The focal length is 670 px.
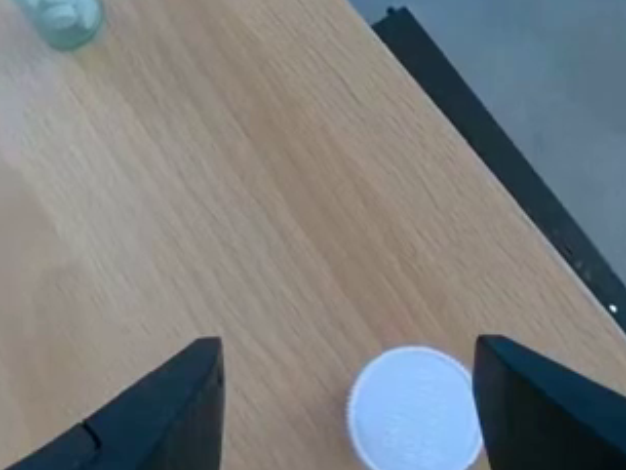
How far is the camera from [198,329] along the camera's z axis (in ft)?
0.634

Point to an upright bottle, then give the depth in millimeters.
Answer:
(415,419), 125 millimeters

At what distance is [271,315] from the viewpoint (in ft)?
0.637

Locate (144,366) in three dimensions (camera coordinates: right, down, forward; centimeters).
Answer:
(-4.9, 3.8, 19.1)

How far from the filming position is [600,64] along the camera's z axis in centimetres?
125.7

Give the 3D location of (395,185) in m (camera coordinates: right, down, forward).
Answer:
(0.025, -0.015, 0.204)

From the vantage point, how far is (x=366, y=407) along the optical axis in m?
0.126

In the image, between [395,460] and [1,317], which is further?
[1,317]

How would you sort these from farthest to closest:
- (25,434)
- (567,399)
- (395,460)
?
(25,434)
(395,460)
(567,399)

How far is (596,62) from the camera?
4.130 ft

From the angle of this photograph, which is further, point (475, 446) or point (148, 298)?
point (148, 298)

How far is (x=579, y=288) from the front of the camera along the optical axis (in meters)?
0.195

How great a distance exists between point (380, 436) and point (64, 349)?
0.356ft

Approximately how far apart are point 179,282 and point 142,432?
12.8 centimetres

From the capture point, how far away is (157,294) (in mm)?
196

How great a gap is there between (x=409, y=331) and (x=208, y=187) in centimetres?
7.4

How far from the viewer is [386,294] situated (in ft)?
0.640

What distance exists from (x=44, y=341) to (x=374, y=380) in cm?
11.1
